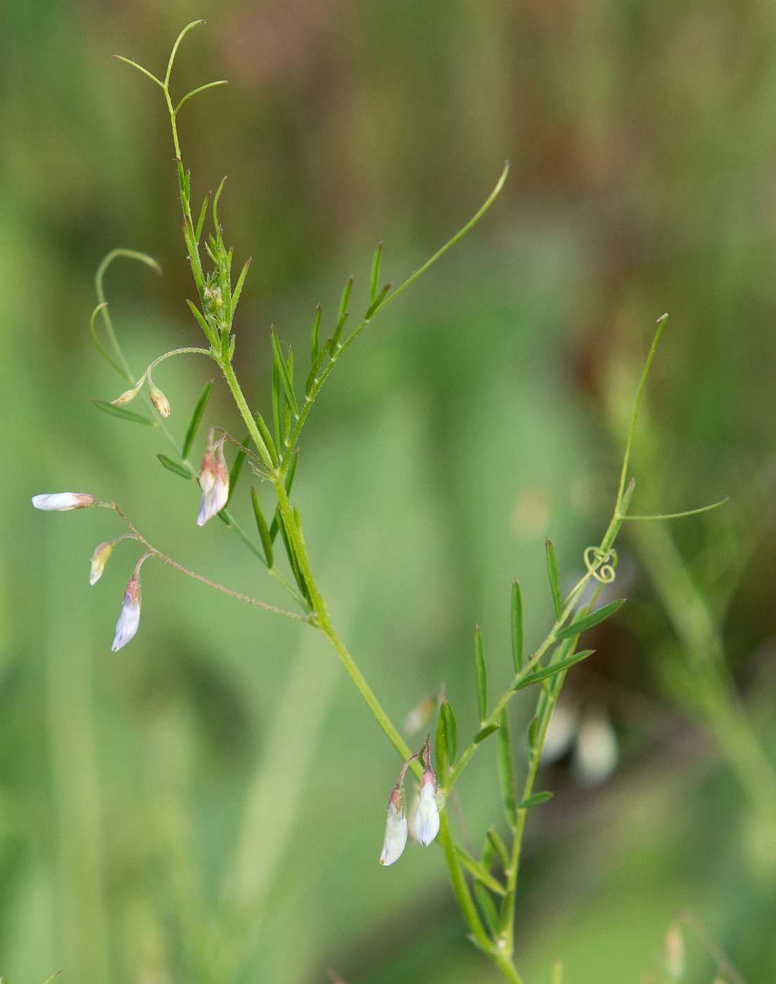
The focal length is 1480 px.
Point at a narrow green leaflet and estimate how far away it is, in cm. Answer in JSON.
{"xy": [506, 769], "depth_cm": 12.5}
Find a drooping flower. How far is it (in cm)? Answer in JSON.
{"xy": [428, 804], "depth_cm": 11.0}
